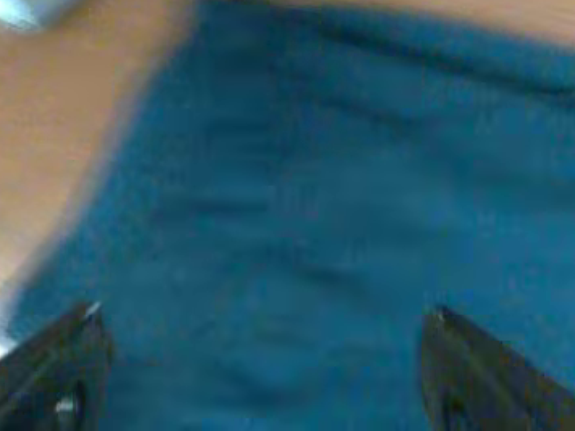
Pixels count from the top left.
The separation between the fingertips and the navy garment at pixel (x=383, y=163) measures 15.0 centimetres.
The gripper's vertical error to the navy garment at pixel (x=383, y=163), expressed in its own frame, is 3.6 centimetres down.
